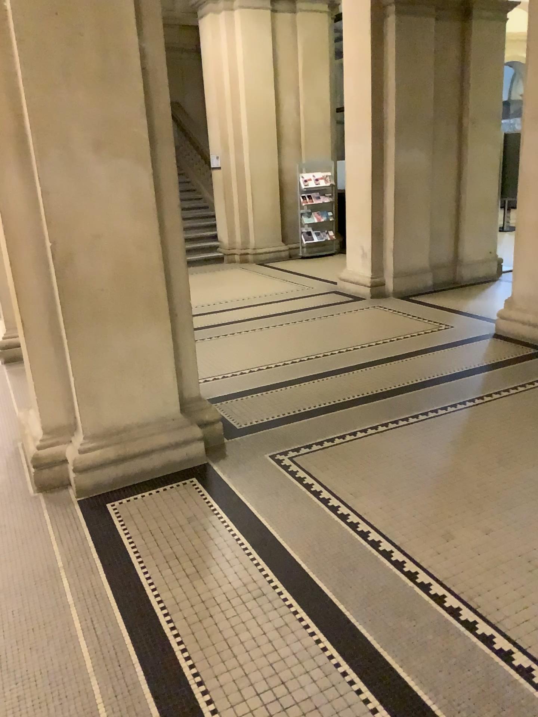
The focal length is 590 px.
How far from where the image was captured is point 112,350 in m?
3.09

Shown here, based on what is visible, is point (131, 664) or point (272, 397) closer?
point (131, 664)

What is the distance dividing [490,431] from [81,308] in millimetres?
2408

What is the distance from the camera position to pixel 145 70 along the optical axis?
2957 millimetres

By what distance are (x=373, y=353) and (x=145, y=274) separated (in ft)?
8.09

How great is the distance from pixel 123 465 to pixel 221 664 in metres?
1.40

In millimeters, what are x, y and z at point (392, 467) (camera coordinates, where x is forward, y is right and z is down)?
(3174, 665, 625)

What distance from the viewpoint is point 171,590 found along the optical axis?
2332 millimetres

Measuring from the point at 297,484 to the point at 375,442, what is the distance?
0.65m

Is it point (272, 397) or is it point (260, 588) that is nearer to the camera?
point (260, 588)

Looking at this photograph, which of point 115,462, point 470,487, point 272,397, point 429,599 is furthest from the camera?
point 272,397

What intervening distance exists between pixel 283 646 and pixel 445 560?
0.79 meters

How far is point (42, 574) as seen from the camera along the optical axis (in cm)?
250

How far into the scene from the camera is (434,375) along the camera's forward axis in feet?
14.6

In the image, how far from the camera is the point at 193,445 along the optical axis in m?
3.31

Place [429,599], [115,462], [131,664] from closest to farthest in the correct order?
[131,664] → [429,599] → [115,462]

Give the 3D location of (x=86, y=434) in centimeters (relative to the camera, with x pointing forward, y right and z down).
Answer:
(319, -97, 45)

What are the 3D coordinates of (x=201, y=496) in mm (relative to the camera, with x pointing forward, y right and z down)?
(3035, -337, 741)

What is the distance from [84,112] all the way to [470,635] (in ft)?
8.81

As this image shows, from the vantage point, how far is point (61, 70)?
8.72 ft

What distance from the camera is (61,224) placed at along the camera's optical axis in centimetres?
282

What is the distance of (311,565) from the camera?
2436mm
